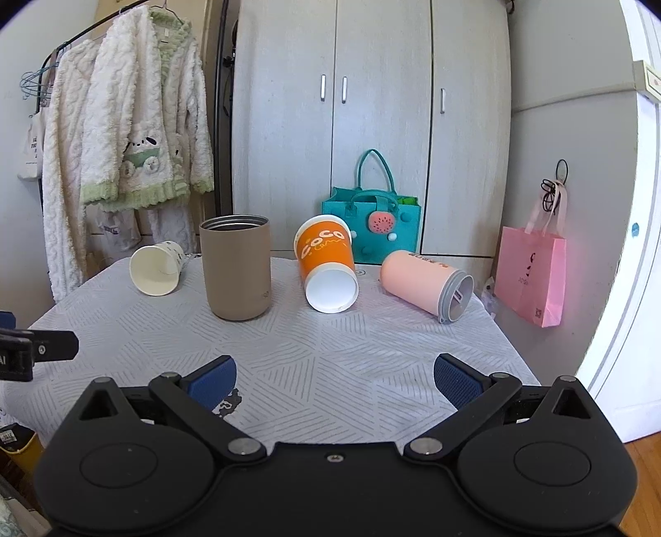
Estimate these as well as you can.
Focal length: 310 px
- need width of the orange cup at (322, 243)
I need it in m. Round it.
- 0.06 m.
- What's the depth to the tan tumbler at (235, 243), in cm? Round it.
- 28 cm.
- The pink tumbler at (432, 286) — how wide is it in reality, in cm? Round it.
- 6 cm.
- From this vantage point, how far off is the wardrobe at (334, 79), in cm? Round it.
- 88 cm.
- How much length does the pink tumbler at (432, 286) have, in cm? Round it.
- 12 cm.
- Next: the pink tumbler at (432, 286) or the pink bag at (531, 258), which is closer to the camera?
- The pink tumbler.
